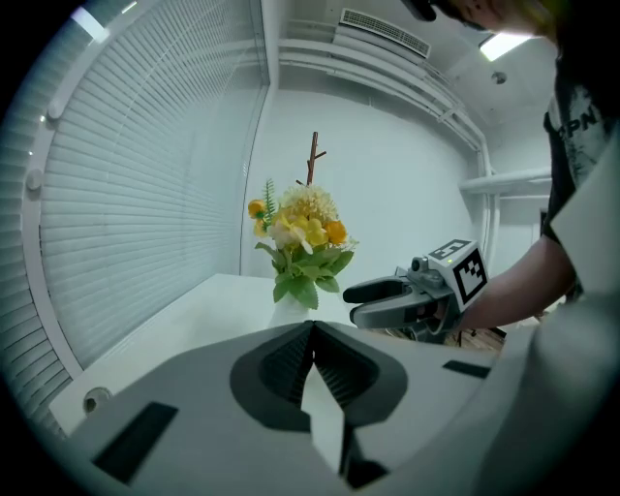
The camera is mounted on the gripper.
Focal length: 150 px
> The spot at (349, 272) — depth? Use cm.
That's 139 centimetres.
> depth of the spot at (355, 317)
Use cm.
Approximately 17 centimetres.
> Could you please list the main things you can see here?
Flowers, white table, blinds, grippers, a person
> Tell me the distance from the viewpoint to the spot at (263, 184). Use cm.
I'd say 117 centimetres.
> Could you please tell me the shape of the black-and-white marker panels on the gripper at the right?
Square
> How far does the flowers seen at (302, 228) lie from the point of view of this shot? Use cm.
The camera is 17 centimetres from the flowers seen at (302, 228).
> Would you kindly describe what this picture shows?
A wide-angle view from a gripper shows a floral arrangement on a white table beside window blinds, with a person and a second gripper on the right.
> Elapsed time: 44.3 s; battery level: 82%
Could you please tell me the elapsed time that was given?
The elapsed time given is 44.3 s.
